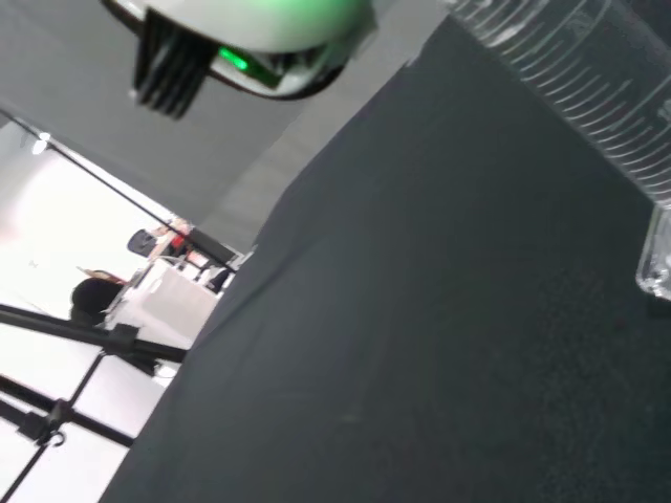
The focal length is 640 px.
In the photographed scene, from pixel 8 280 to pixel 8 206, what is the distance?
853 millimetres

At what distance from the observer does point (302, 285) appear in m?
0.523

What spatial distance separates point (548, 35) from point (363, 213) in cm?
36.8

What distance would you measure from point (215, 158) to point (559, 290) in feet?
6.867

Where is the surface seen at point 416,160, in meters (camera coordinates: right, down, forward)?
(0.058, -0.068, 0.471)

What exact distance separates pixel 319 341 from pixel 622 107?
10.93 inches

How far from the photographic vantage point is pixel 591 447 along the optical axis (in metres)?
0.163

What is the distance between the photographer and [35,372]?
286.2cm

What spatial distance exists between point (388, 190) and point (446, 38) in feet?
0.897

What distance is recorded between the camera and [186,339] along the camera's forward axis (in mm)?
2763

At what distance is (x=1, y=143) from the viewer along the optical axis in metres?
7.050

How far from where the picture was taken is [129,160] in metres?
2.311

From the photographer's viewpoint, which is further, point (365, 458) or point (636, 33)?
point (365, 458)

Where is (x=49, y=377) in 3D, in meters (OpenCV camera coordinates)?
(-1.286, 0.560, 2.885)

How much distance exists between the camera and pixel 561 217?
24.7 centimetres

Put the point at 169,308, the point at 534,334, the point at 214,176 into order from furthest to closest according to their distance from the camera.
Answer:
1. the point at 169,308
2. the point at 214,176
3. the point at 534,334

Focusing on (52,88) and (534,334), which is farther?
(52,88)

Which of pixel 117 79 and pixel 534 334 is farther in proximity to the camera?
pixel 117 79

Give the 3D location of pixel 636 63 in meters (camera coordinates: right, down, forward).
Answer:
(0.063, -0.040, 0.137)

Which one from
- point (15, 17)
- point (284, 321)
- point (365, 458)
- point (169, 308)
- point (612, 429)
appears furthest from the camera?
point (169, 308)

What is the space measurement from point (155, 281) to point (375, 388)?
259.9 cm

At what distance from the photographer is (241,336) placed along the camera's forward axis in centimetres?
59.2

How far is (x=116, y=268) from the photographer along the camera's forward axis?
273.71 inches
